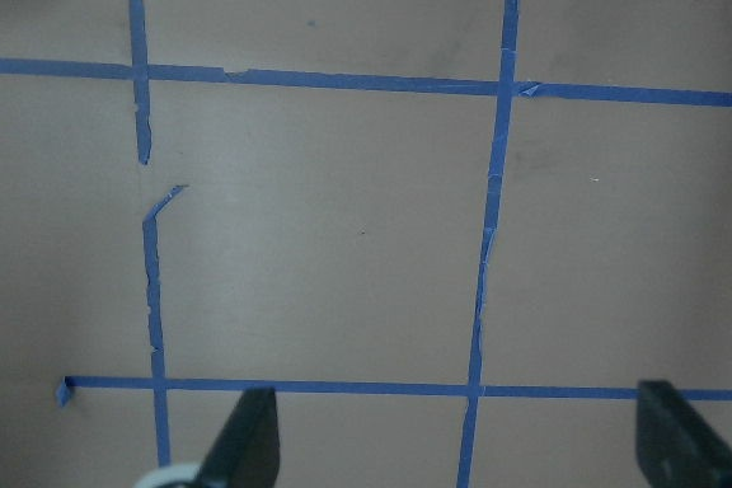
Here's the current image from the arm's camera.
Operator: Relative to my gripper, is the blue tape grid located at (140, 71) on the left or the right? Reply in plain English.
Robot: Horizontally, the blue tape grid located at (140, 71) is offset from the gripper to the left.
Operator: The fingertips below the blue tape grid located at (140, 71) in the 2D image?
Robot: Yes.
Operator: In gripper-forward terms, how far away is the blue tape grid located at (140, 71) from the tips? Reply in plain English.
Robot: In the gripper's forward direction, the gap from the tips to the blue tape grid located at (140, 71) measures 24.0 cm.
